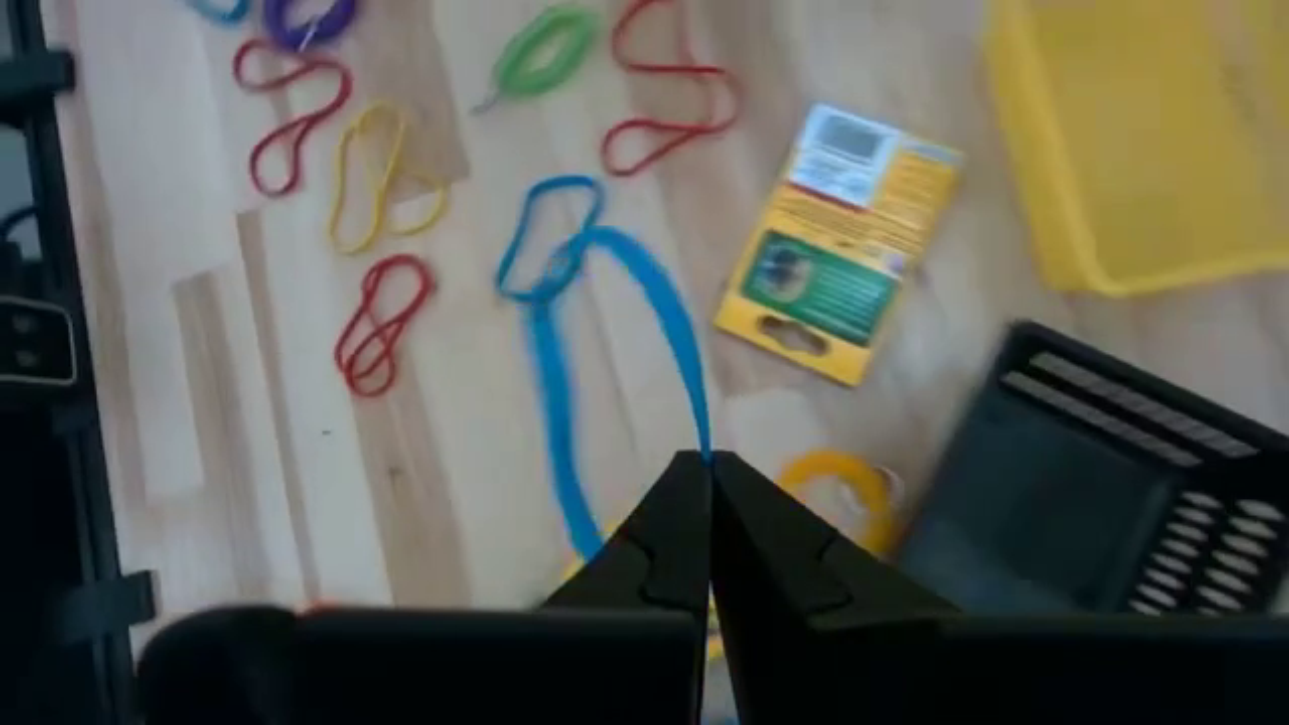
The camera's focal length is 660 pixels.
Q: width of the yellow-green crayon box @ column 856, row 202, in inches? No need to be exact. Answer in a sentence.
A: The yellow-green crayon box @ column 856, row 202 is approximately 3 inches in width.
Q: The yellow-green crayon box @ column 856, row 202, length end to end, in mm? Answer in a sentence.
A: In real life, the yellow-green crayon box @ column 856, row 202 is about 115 millimetres long.
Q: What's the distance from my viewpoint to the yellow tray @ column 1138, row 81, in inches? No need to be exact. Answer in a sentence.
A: The yellow tray @ column 1138, row 81 lies at roughly 11 inches from the camera.
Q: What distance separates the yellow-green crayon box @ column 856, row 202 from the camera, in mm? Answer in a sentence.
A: The depth of the yellow-green crayon box @ column 856, row 202 is 293 millimetres.
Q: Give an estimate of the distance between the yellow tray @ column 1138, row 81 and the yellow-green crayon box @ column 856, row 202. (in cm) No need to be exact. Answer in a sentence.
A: The yellow-green crayon box @ column 856, row 202 lies at a distance from the yellow tray @ column 1138, row 81 of about 14 centimetres.
